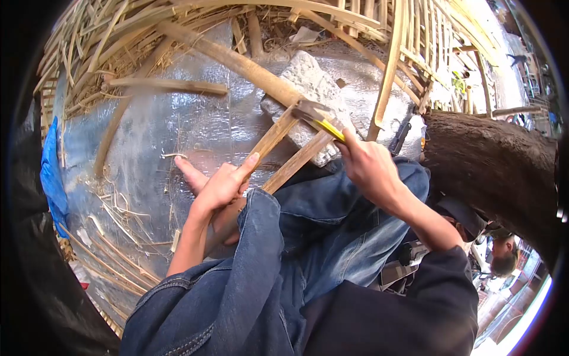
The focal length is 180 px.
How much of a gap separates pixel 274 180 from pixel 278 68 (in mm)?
278

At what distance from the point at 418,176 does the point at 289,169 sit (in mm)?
282

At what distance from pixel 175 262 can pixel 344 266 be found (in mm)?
345

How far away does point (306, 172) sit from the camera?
38.1 centimetres

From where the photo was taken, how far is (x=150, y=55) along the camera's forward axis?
31.4 centimetres

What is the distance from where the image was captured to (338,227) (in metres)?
0.35

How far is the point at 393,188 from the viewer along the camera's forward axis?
246 millimetres

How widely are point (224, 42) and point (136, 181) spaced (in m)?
0.45

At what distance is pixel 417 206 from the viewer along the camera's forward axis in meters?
0.24

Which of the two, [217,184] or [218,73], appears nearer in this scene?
[217,184]

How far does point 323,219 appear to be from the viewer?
0.35 metres

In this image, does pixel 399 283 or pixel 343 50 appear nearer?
pixel 343 50

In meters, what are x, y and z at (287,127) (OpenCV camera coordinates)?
(-0.007, -0.087, 0.322)

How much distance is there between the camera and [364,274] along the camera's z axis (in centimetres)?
36.7

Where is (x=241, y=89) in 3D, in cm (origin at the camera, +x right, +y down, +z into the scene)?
(-11.7, -20.4, 38.8)

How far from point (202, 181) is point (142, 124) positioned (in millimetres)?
258

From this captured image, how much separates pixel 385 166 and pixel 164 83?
20.11 inches

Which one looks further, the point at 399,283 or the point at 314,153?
the point at 399,283

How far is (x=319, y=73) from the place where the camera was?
12.60 inches

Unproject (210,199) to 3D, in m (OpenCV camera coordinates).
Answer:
(-0.129, 0.040, 0.270)

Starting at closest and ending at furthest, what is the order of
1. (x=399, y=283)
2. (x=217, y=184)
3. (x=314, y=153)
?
(x=217, y=184) < (x=314, y=153) < (x=399, y=283)

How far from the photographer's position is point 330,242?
0.36 m

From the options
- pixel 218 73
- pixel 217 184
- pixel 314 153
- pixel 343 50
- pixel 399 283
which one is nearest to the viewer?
pixel 217 184
